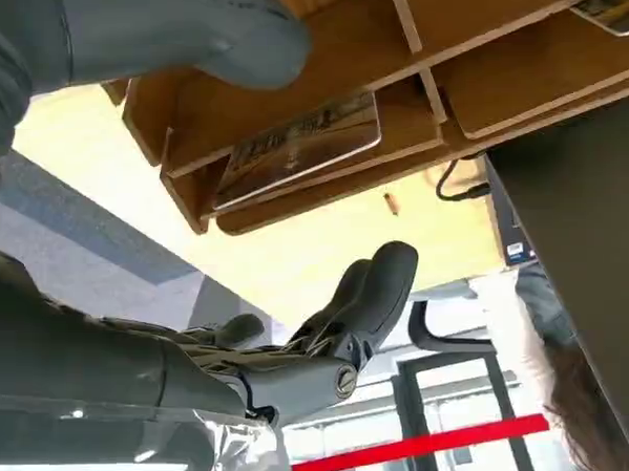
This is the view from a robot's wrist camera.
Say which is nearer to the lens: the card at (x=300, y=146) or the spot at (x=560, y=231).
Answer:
Should be the card at (x=300, y=146).
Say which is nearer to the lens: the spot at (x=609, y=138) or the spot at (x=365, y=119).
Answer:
Should be the spot at (x=365, y=119).
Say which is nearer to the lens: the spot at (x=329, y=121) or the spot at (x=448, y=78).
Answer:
Should be the spot at (x=329, y=121).
